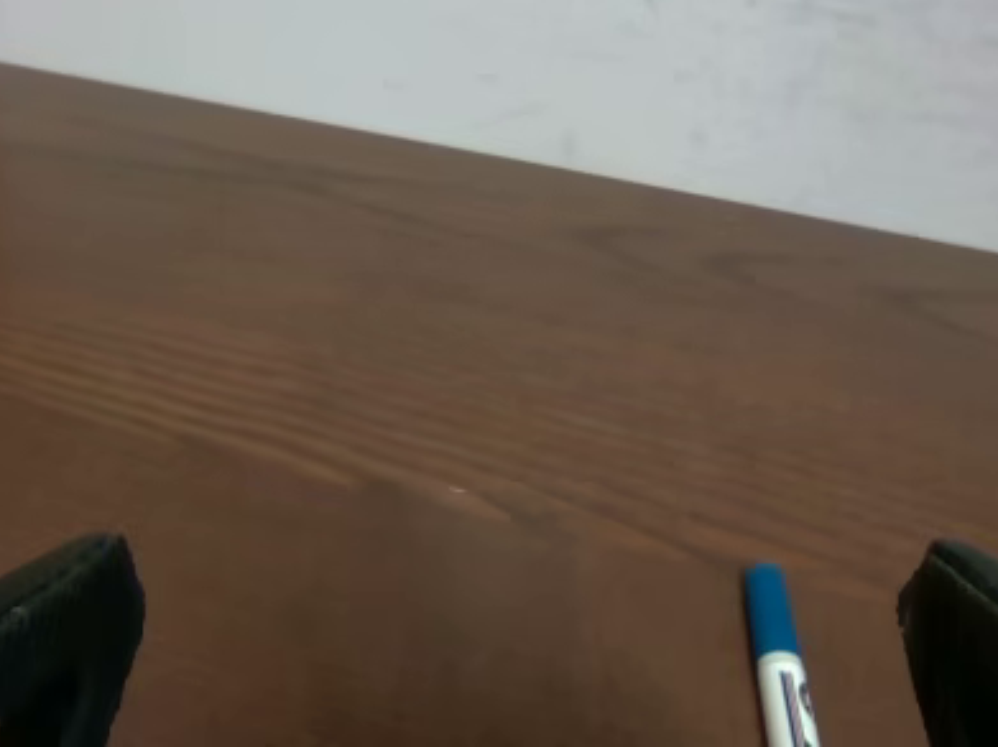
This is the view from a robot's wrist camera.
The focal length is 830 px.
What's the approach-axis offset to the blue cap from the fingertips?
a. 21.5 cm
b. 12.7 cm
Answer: b.
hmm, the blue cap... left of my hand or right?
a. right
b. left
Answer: a.
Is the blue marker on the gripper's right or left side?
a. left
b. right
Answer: b.
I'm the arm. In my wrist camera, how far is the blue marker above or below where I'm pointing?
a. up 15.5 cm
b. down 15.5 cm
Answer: b.
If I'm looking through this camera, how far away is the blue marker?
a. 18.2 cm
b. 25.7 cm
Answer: b.
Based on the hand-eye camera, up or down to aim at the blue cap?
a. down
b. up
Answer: a.
